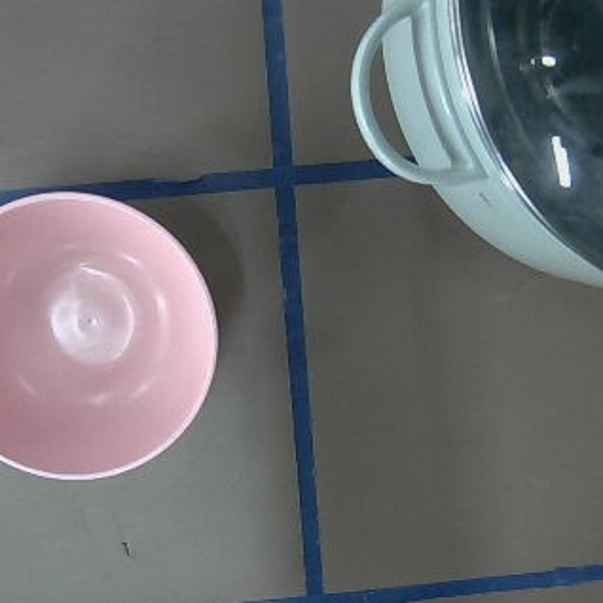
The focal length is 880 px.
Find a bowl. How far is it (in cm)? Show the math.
Position in the image: (71, 315)
Edge pixels: (70, 192), (70, 478)
Span in the image = 478 − 192 = 286 px
Actual span ≈ 13.4 cm
Depth = focal length × actual span ÷ span in the image = 880 × 13.4 ÷ 286 = 41.2 cm
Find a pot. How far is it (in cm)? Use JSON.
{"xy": [584, 63], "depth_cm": 40.2}
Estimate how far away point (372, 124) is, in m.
0.328
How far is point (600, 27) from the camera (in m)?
0.400
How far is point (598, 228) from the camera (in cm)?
33.3
